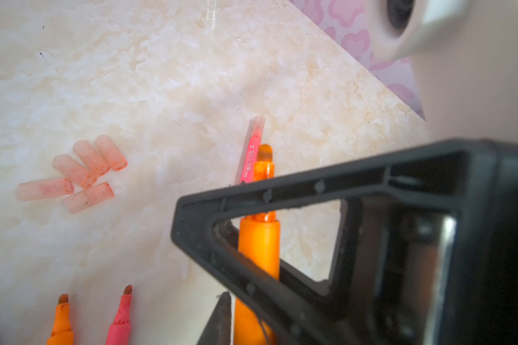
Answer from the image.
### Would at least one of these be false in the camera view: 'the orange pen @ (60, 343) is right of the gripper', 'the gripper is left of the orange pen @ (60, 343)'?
yes

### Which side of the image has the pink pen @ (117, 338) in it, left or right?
left

